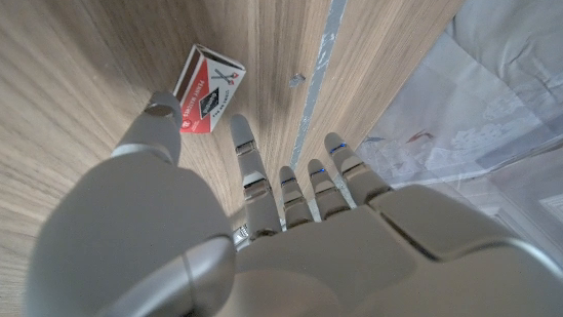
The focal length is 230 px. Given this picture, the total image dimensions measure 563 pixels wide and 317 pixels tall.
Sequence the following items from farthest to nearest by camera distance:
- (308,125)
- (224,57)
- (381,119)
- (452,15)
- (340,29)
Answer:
(381,119), (452,15), (308,125), (340,29), (224,57)

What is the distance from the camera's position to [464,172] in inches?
16.70

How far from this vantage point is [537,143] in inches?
12.85

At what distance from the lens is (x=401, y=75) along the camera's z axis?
1.326 feet

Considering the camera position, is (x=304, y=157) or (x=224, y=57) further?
(x=304, y=157)

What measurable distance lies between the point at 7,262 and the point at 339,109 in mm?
373

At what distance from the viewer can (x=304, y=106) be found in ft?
0.880

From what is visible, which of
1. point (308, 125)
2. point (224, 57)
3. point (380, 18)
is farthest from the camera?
point (308, 125)

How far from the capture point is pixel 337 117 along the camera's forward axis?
0.366 m

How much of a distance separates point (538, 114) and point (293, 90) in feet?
1.074

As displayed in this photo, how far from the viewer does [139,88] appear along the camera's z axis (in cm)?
12.9

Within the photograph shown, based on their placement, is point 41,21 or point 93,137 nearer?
point 41,21

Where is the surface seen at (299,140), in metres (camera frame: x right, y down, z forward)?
(0.026, -0.024, 0.338)

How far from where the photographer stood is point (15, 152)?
0.111 meters

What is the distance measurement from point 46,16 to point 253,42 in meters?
0.104

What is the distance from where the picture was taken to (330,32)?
0.658ft

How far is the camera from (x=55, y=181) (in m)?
0.137

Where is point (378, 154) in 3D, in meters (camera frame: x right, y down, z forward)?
(0.239, -0.008, 0.581)

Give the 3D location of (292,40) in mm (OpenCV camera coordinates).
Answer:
(8, -83, 179)

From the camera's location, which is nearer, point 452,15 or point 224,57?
point 224,57

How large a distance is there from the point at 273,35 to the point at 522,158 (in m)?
0.402

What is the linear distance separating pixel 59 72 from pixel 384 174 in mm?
615

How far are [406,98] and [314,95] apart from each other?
285 mm
